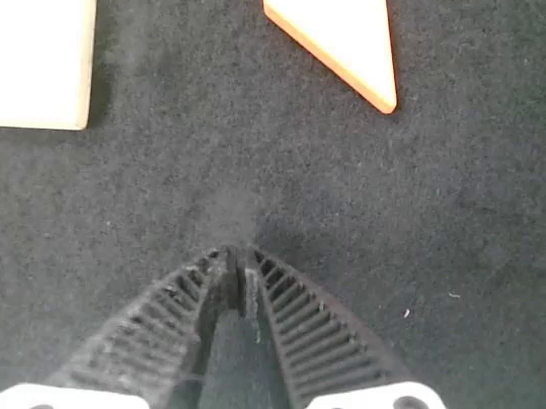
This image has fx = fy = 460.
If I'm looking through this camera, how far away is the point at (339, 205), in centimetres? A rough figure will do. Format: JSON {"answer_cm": 14}
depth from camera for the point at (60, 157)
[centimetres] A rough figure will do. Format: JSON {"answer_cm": 14}
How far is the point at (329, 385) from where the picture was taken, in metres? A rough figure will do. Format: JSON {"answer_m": 0.08}
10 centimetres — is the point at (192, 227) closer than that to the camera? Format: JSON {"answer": false}
